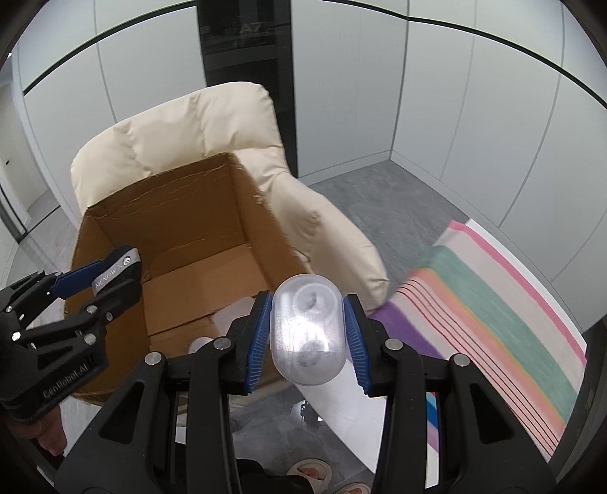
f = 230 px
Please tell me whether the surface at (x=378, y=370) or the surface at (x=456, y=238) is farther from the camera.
surface at (x=456, y=238)
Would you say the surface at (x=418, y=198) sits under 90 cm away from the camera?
No.
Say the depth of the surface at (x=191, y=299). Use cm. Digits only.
39.9
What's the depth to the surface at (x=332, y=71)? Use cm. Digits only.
89.5
